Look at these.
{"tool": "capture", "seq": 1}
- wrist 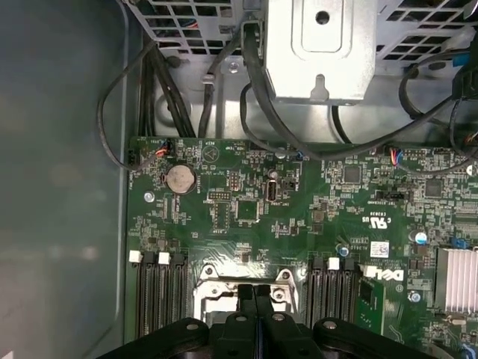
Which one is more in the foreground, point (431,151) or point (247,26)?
Point (247,26)
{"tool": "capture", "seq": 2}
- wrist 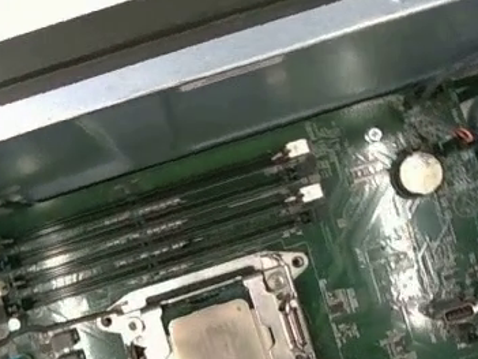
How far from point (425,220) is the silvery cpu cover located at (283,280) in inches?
2.9 inches
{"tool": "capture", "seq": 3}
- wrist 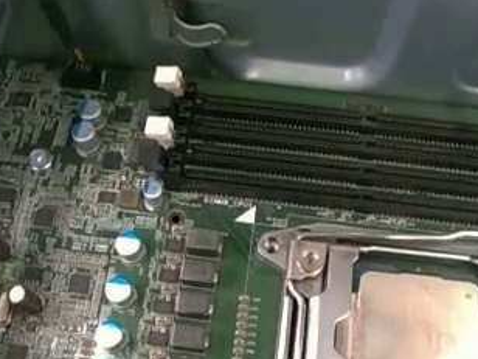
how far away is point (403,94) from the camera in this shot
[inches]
8.8 inches
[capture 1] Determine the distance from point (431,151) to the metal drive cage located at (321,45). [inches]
5.3 inches
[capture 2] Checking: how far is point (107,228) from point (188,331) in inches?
2.4 inches
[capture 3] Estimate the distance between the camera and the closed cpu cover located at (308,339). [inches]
7.1 inches
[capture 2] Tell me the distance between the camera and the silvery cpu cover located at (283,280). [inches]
9.7 inches
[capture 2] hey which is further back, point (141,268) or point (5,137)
Point (141,268)
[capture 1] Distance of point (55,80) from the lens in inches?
5.3 inches
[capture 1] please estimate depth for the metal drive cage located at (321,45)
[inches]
5.1 inches
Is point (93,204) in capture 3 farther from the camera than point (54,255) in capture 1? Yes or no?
Yes
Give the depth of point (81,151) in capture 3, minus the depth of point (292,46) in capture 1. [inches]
3.2 inches
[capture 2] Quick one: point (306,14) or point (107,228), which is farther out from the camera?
Point (107,228)
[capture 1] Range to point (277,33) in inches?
5.2 inches
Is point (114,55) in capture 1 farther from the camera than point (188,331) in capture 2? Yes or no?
No
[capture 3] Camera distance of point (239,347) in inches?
7.2 inches
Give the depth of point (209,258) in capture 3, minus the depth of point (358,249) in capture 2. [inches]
-2.5 inches
